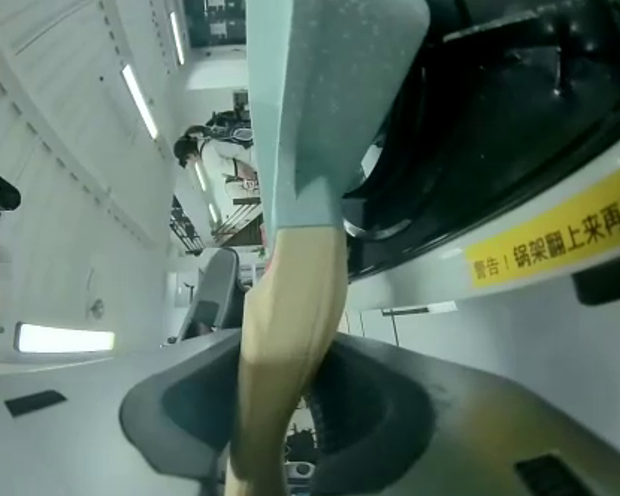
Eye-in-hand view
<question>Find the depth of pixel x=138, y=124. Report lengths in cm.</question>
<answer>301.3 cm.</answer>
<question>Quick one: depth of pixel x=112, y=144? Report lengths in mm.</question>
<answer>2353 mm.</answer>
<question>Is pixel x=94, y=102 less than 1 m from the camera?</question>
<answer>Nope.</answer>
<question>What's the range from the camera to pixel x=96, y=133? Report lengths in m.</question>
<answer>1.942 m.</answer>
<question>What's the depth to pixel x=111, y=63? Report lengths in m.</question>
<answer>1.879 m.</answer>
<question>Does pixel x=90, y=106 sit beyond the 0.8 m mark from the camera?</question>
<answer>Yep.</answer>
